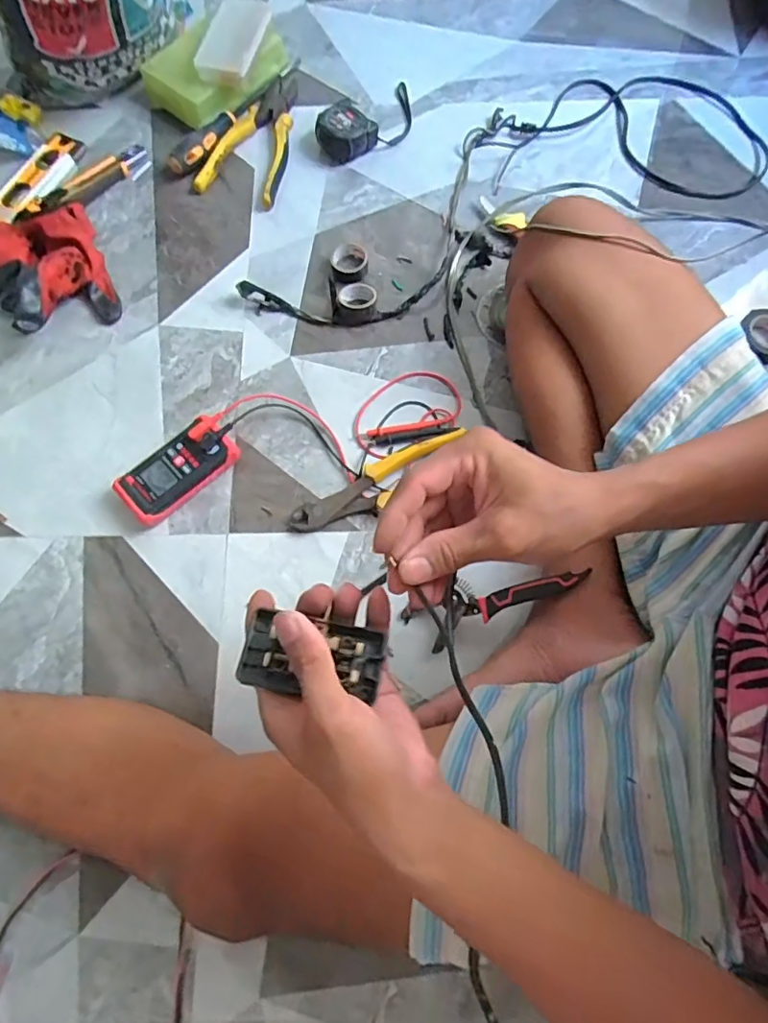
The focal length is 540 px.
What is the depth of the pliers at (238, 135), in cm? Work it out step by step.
Opposite edges: (292, 74), (262, 205)
True size across the line of sight ≈ 17.4 cm
Size in pixels = sqrt((292 - 262)^2 + (205 - 74)^2) = 134 px
Distance from the camera = focal length * true size / size in pixels = 540 * 17.4 / 134 = 70.1 cm
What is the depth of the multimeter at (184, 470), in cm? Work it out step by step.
Opposite edges: (126, 505), (231, 424)
True size across the line of sight ≈ 13.7 cm
Size in pixels = sqrt((231 - 126)^2 + (505 - 424)^2) = 133 px
Distance from the camera = focal length * true size / size in pixels = 540 * 13.7 / 133 = 55.6 cm
